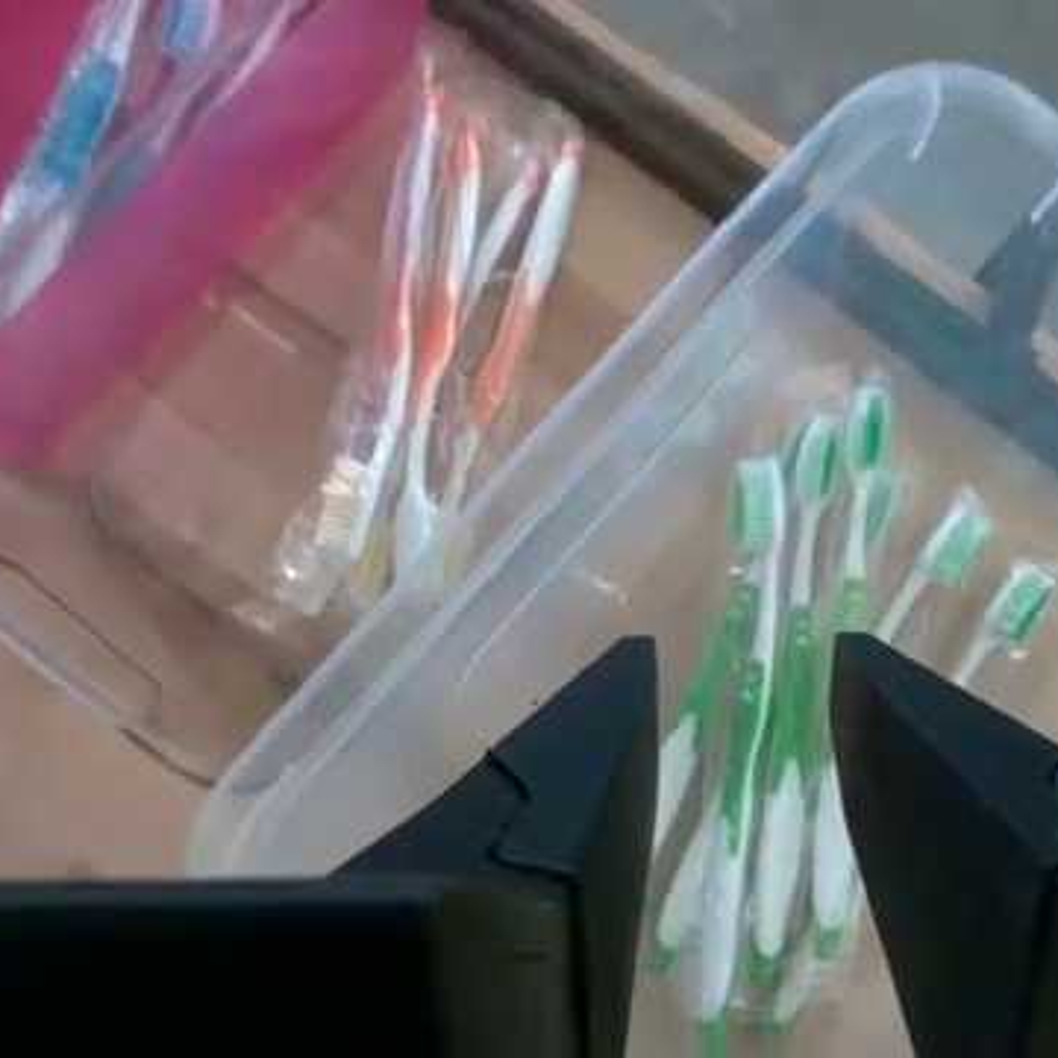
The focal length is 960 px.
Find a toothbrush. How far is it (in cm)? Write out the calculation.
Location: (812, 468)
Edge pixels: (776, 975), (818, 412)
Apparent size = √((818 − 776)² + (975 − 412)²) = 565 px
Actual size ≈ 18.4 cm
Distance = focal length × actual size / apparent size = 960 × 18.4 / 565 = 31.3 cm
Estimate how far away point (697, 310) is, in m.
0.206
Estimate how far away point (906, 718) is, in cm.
8.3
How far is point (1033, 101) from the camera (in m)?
0.217
